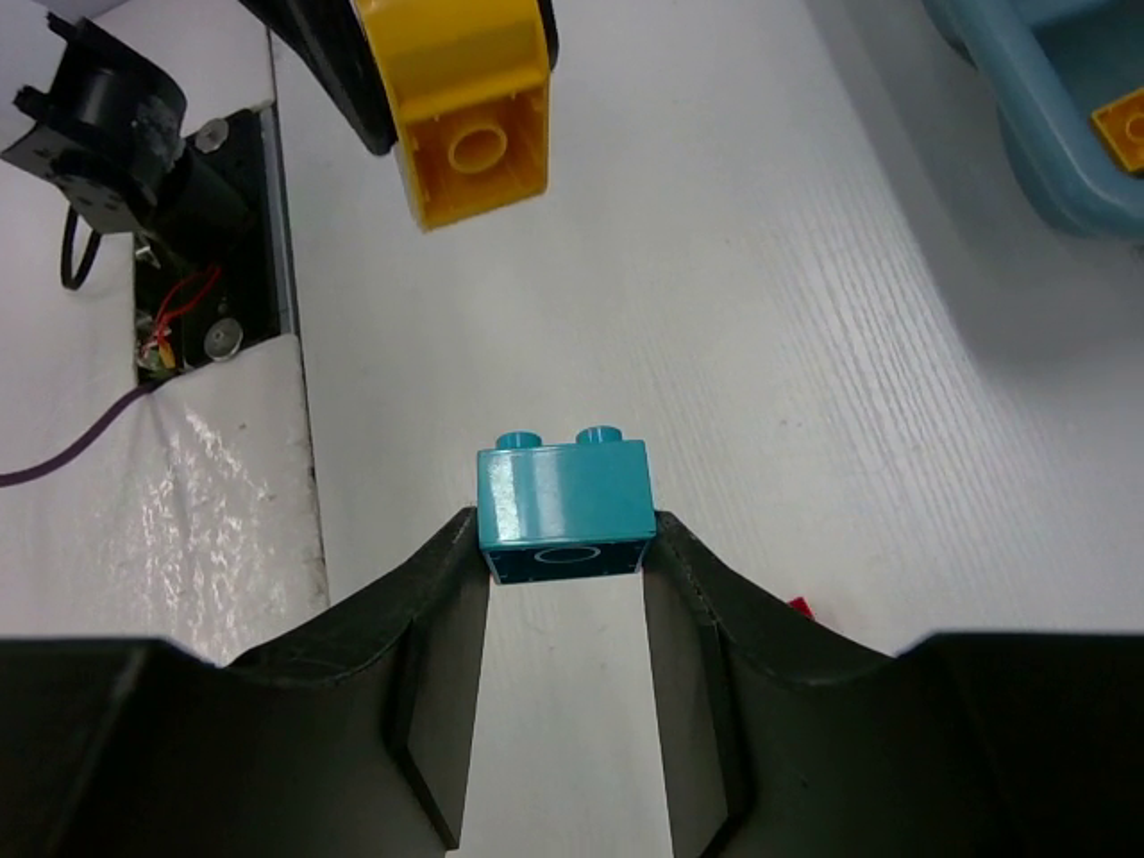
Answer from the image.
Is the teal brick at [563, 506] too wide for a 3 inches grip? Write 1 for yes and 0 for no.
0

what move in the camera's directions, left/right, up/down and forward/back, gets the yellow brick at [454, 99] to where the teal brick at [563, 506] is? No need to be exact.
1 inch right, then 3 inches down, then 0 inches back.

